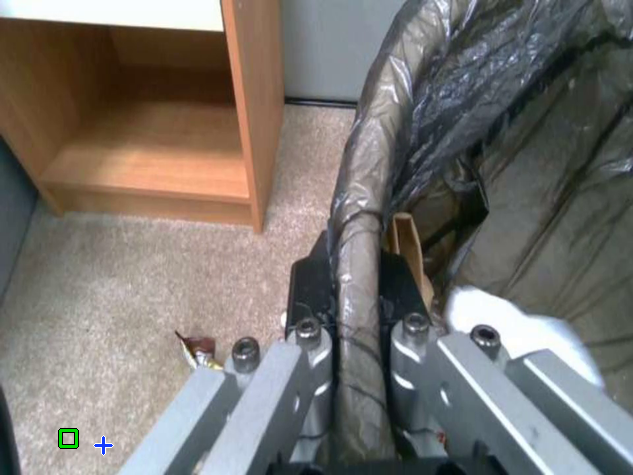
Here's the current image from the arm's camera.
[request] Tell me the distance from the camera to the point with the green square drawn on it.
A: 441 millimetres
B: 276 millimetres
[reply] A: 441 millimetres
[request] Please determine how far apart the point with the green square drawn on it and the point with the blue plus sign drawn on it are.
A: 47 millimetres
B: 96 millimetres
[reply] A: 47 millimetres
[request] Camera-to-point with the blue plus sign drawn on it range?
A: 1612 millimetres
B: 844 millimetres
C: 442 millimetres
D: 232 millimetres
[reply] C: 442 millimetres
